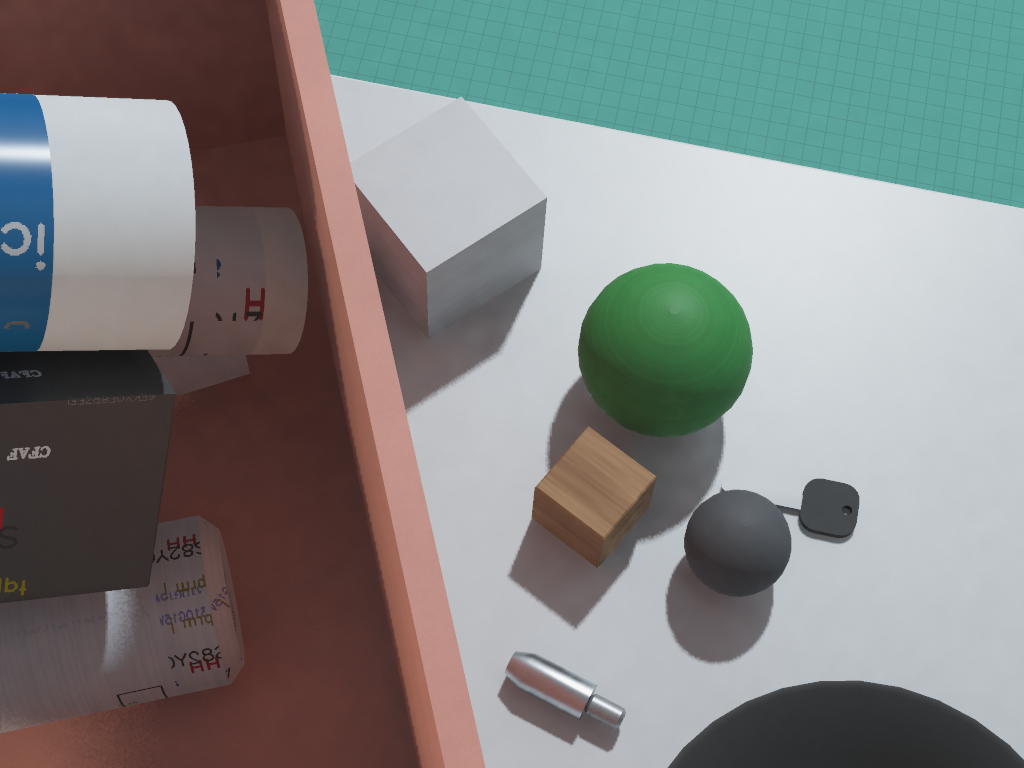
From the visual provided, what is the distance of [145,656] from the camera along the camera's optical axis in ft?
2.032

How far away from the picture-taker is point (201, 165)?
29.99 inches

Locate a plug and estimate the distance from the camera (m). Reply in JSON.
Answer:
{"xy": [561, 688], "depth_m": 0.660}

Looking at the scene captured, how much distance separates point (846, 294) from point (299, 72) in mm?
304

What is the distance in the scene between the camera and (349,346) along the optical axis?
52.4 centimetres

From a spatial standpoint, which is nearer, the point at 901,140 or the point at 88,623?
the point at 88,623

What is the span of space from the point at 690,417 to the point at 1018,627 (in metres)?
0.149

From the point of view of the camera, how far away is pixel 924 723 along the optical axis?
65.5 cm

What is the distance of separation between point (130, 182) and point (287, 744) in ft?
0.779

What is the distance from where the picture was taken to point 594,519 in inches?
26.30

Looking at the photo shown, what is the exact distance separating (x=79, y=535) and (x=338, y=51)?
1088 mm

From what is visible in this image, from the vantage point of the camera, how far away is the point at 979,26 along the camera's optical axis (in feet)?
5.340

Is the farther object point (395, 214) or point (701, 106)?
point (701, 106)

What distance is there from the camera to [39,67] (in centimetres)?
69.1

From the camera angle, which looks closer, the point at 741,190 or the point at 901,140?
the point at 741,190

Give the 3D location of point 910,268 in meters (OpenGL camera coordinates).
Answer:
(0.165, 0.048, -0.754)

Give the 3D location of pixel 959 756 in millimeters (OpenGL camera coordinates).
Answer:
(160, -133, -652)

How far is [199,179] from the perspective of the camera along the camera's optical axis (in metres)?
0.759
